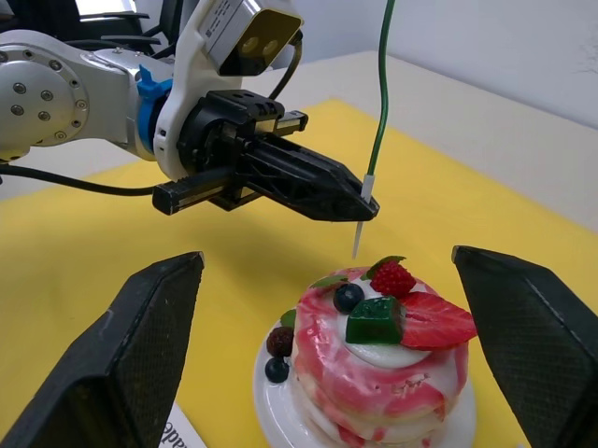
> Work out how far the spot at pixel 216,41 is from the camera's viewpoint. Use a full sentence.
Looking through the camera, the spot at pixel 216,41 is about 16.9 cm away.
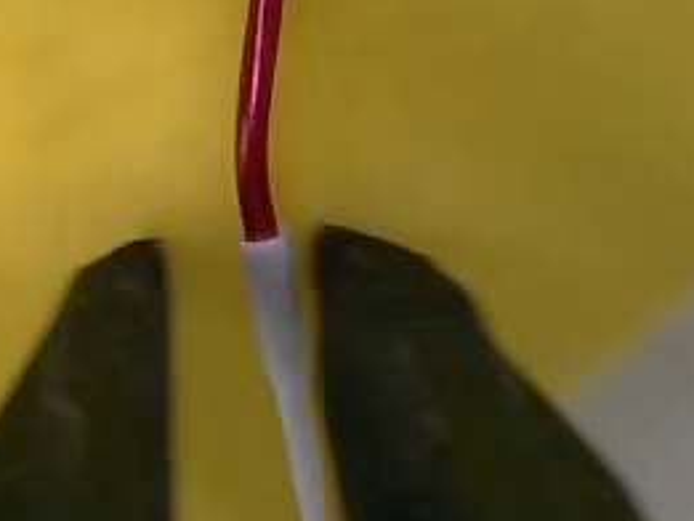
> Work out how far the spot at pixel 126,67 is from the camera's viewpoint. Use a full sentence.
Looking through the camera, the spot at pixel 126,67 is about 9.3 cm away.
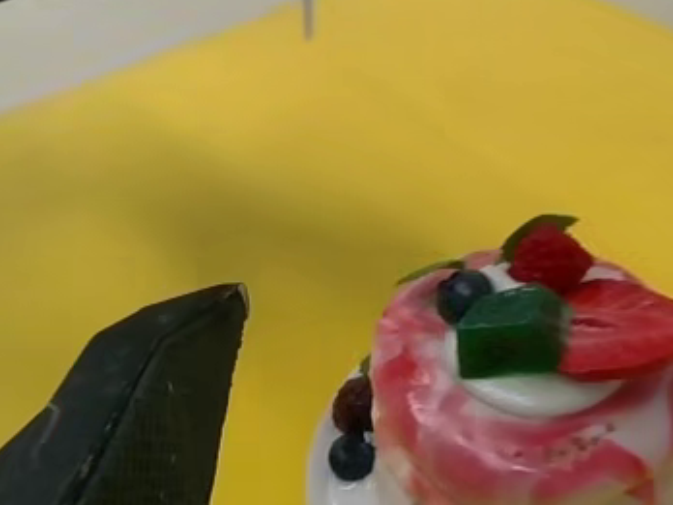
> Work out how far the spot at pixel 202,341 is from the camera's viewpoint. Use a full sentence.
Looking through the camera, the spot at pixel 202,341 is about 8.7 cm away.
